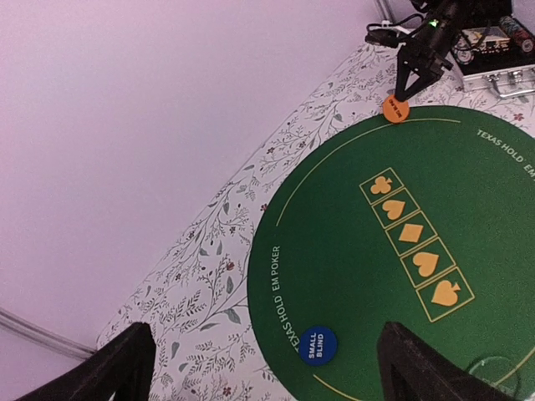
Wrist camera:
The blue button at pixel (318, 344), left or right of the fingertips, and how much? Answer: For the blue button at pixel (318, 344): 6.2 centimetres right.
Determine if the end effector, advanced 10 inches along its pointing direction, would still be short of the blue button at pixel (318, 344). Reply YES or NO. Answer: NO
